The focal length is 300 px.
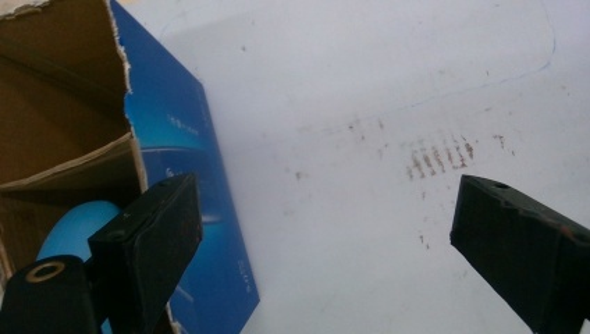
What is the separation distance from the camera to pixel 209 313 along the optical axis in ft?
0.659

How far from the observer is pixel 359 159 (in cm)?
32.2

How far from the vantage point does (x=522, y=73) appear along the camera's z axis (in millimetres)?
315

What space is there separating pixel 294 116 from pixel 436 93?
0.153 metres

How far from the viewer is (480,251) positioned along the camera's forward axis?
0.085 meters

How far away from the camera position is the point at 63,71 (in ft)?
0.805

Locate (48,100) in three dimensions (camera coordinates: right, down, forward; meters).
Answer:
(-0.198, -0.053, 0.240)

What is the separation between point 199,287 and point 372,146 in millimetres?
215

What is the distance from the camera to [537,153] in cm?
30.9

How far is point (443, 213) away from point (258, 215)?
0.635 ft

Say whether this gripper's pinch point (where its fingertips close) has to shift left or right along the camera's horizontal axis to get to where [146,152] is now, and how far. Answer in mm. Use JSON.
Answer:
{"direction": "left", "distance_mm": 97}

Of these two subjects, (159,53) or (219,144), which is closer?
(159,53)

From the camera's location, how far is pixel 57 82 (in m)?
0.252

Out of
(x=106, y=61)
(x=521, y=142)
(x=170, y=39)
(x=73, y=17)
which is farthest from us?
(x=170, y=39)

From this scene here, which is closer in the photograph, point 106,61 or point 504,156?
point 106,61

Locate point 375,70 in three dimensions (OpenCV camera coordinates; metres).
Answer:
(0.086, -0.106, 0.327)

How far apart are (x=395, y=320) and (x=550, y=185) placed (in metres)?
0.210

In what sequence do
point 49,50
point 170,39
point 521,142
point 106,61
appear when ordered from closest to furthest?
point 49,50, point 106,61, point 521,142, point 170,39

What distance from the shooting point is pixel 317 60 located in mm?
333

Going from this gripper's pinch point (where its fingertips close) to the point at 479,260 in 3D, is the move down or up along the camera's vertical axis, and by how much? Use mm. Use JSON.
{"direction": "down", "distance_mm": 19}

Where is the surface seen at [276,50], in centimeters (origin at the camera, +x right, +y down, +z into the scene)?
(-2.2, -13.1, 33.8)

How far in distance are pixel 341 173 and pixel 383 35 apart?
0.158m

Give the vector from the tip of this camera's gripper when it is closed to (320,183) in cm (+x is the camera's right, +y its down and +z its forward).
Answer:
(1.7, 0.9, 21.0)

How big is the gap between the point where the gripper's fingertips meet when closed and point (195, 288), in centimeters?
12.7

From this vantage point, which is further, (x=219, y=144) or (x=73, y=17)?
(x=219, y=144)

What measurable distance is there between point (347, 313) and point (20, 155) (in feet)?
1.013

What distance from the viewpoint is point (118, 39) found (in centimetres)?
18.2
